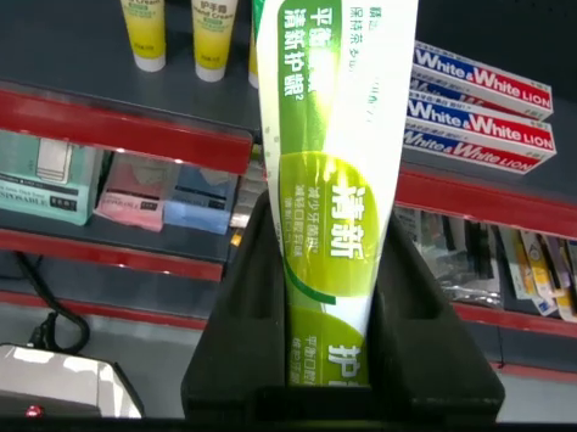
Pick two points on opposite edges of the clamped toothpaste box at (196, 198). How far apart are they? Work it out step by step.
Actual size ≈ 11.2 cm
Edges: (172, 193), (231, 205)
Size in the image = √((231 − 172)² + (205 − 193)²) = 60 px
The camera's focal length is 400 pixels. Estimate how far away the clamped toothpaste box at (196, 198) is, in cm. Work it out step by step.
Distance = focal length × actual size / size in the image = 400 × 11.2 / 60 = 74.7 cm
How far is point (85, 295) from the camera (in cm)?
108.4
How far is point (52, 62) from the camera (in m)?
0.354
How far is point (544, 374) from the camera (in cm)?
123.8
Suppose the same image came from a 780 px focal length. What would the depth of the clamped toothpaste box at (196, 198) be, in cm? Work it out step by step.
Distance = focal length × actual size / size in the image = 780 × 11.2 / 60 = 145.6 cm
